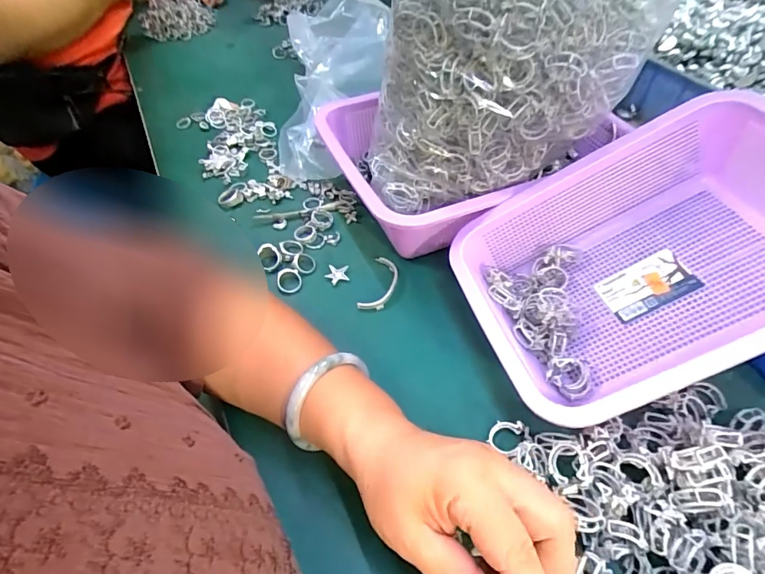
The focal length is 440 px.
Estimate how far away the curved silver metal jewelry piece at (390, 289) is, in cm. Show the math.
Edges: (387, 258), (365, 310)
True size ~ 5.4 cm
Size in pixels = sqrt((387 - 365)**2 + (310 - 258)**2) = 56 px
Depth = focal length * true size / size in pixels = 440 * 5.4 / 56 = 42.4 cm
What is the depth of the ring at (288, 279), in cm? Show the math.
Edges: (289, 268), (289, 294)
True size ~ 2.5 cm
Size in pixels = 294 - 268 = 26 px
Depth = focal length * true size / size in pixels = 440 * 2.5 / 26 = 42.3 cm
